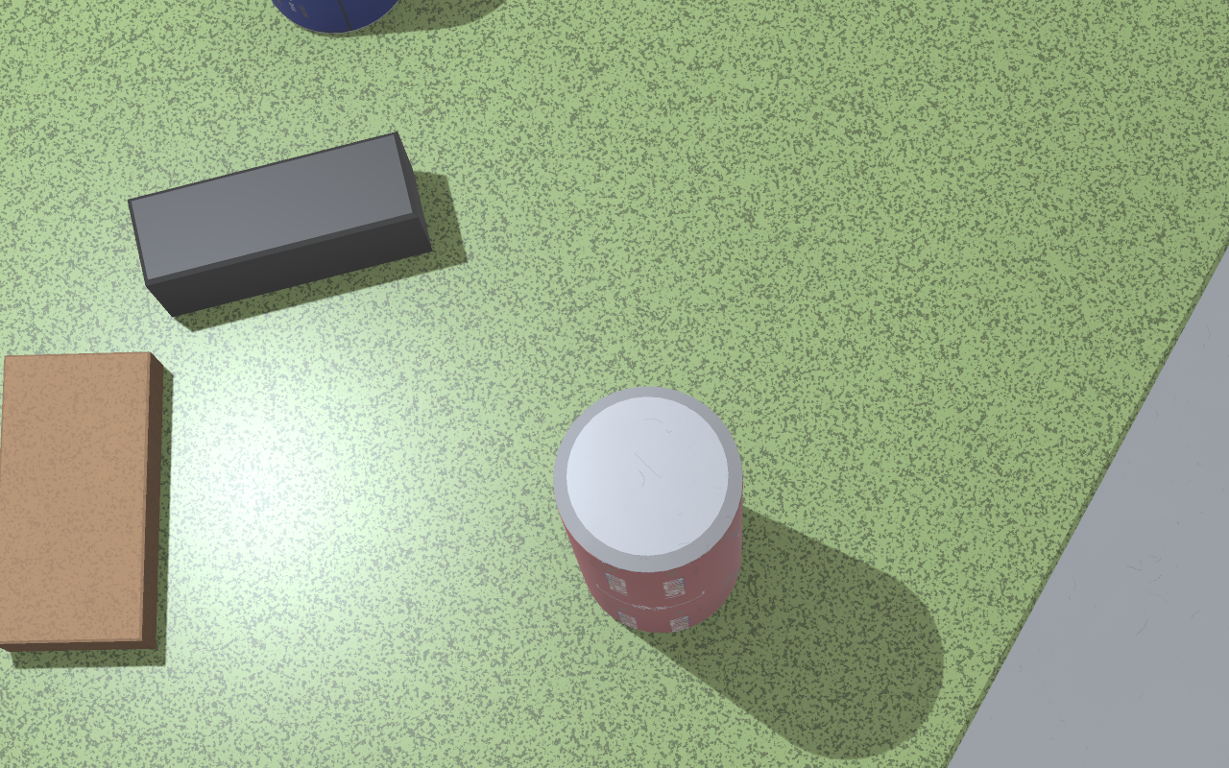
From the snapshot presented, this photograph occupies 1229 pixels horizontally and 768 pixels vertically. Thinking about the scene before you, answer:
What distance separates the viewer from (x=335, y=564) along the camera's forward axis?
819mm

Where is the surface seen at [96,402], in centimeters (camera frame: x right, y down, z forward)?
(-17.1, 0.6, 81.4)

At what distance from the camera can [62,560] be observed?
802mm

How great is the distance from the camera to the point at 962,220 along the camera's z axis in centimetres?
83.6

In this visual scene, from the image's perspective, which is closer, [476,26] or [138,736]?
[138,736]

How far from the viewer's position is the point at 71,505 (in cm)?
80.6

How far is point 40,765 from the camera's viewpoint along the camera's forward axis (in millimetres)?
808

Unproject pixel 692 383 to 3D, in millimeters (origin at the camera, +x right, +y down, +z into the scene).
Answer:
(26, 0, 828)

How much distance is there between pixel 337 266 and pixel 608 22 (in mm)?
129

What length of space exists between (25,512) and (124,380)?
0.05 m

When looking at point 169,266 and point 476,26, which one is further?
point 476,26

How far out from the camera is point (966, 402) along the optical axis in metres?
0.82

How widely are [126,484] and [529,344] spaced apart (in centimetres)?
14.2

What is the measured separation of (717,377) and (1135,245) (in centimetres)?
14.8

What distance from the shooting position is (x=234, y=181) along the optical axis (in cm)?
80.7

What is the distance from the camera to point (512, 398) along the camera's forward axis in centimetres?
82.9
